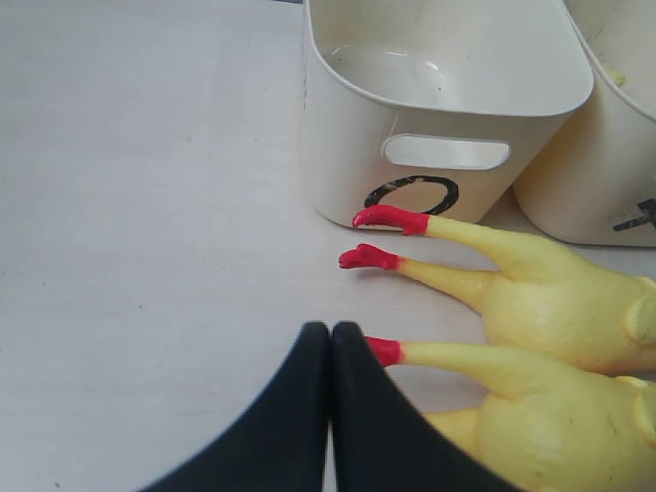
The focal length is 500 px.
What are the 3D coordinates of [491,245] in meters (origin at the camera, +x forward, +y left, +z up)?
(0.305, -0.099, -0.014)

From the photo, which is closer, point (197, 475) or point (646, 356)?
point (197, 475)

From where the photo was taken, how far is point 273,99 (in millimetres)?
468

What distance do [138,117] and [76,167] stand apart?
0.069 m

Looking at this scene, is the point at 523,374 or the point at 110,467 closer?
the point at 523,374

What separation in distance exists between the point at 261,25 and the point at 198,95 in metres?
0.126

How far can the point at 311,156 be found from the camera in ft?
1.179

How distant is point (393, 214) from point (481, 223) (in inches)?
5.40

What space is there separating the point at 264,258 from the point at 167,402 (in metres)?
0.116

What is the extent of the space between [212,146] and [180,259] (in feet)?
0.367

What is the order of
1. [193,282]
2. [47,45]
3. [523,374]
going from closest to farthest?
[523,374] → [193,282] → [47,45]

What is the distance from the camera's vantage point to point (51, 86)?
1.423 ft

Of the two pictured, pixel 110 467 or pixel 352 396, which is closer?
pixel 352 396

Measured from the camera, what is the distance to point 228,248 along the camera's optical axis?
1.220ft

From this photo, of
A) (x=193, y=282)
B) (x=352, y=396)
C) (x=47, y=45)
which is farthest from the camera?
(x=47, y=45)

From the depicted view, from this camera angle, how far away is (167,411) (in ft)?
0.995

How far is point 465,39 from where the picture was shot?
47.6 cm

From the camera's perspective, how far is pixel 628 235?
15.93 inches

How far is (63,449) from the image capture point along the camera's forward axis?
284 millimetres

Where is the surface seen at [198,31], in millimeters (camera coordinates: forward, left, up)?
(505, 128, 191)

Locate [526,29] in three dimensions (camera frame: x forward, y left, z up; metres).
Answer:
(0.389, -0.153, 0.148)

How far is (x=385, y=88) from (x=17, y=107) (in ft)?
1.054

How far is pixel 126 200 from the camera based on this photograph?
38.1 cm
